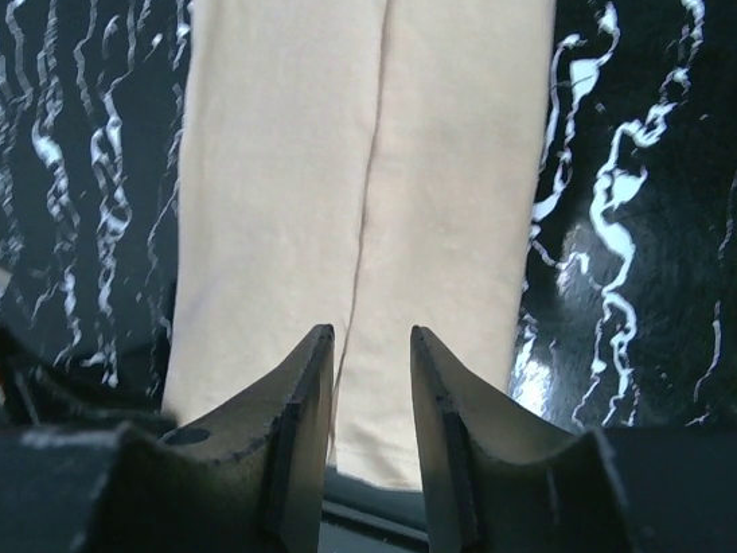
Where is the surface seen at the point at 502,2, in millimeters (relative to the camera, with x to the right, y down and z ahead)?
(71, -145, 274)

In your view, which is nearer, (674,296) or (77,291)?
(674,296)

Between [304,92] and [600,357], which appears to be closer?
[600,357]

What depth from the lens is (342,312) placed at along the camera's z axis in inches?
12.86

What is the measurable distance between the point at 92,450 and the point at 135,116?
1.229ft

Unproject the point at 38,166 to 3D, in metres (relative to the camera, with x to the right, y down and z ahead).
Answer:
(-0.246, -0.082, 0.391)

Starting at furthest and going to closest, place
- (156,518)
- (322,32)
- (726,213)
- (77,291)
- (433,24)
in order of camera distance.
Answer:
(77,291) > (322,32) > (433,24) > (726,213) > (156,518)

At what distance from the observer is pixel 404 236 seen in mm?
309

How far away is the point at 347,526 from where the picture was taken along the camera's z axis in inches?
13.81

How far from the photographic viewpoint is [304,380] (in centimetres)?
10.4

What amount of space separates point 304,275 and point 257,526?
0.275m

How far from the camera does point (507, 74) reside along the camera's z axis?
279 millimetres

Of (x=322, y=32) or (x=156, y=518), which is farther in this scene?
(x=322, y=32)

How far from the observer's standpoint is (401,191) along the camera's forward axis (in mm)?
305

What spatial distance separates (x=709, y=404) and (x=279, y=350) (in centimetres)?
24.9

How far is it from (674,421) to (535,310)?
9.4cm

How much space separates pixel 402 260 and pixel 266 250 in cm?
9.0

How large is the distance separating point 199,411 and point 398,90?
0.820ft

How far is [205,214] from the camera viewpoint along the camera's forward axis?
0.350m

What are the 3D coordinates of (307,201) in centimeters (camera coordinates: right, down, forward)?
(-3.8, -4.6, 32.5)

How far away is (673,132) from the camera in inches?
10.30

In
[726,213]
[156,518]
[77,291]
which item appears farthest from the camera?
[77,291]

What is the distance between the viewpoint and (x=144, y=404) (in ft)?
1.244
